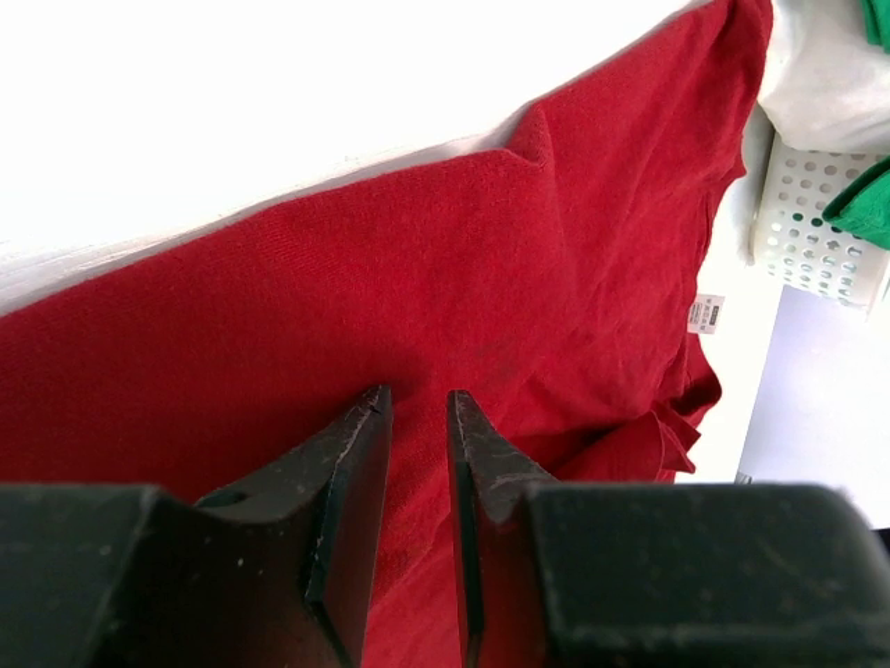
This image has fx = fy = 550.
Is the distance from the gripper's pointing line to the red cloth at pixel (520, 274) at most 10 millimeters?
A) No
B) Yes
A
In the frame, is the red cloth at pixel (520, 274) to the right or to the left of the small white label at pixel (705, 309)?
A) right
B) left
B
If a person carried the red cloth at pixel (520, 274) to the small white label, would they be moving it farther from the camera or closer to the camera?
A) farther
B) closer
A
